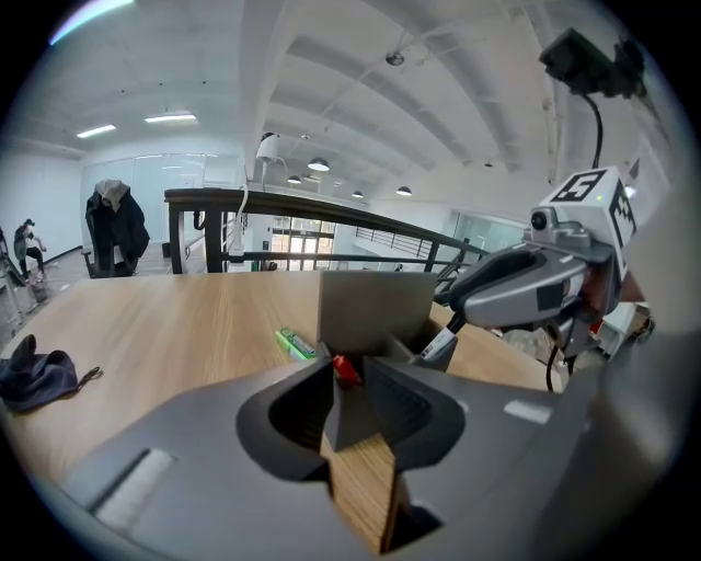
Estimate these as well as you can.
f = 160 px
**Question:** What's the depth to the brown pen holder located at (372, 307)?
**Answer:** Depth: 15.5 centimeters.

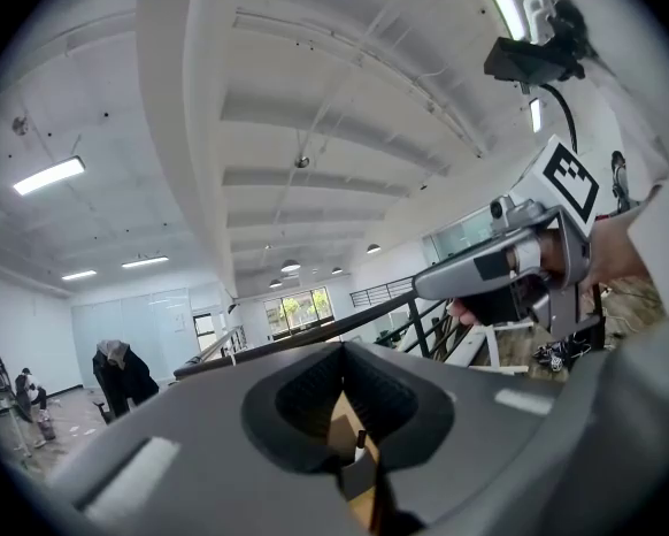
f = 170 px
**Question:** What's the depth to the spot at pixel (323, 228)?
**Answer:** Depth: 538.9 centimeters.

